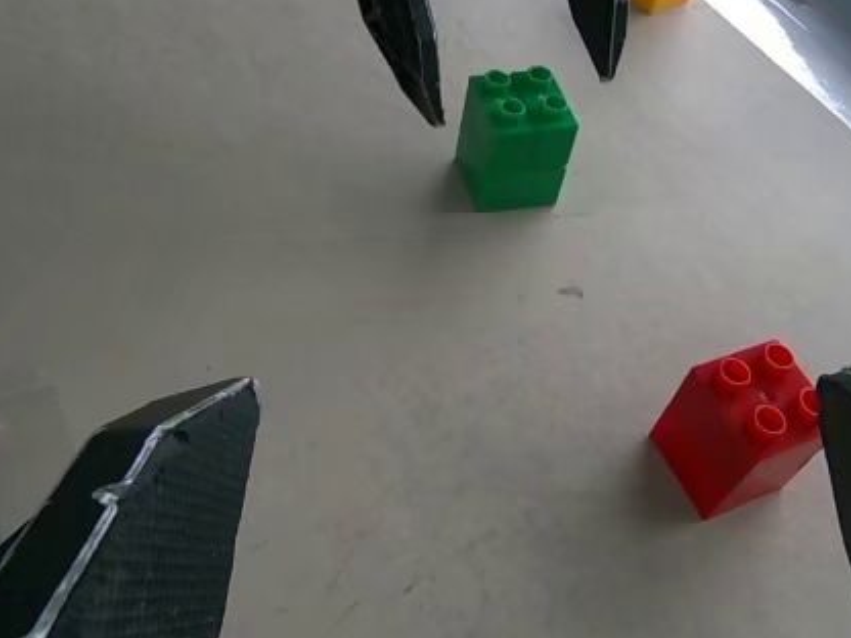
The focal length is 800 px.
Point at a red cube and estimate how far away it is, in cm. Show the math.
Location: (737, 432)
Edge pixels: (671, 470), (811, 380)
Apparent span = sqrt((811 - 671)^2 + (470 - 380)^2) = 166 px
Actual span: about 4.5 cm
Depth = focal length * actual span / apparent span = 800 * 4.5 / 166 = 21.7 cm
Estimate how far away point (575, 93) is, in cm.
32.6
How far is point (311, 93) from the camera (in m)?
0.306
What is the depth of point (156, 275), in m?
0.246
